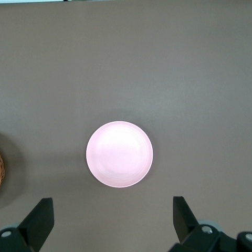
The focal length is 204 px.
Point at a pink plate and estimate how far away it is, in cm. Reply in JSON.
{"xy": [120, 153], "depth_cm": 62.0}
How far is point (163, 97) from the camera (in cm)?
62.0
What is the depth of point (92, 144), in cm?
60.7
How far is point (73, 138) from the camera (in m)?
0.622
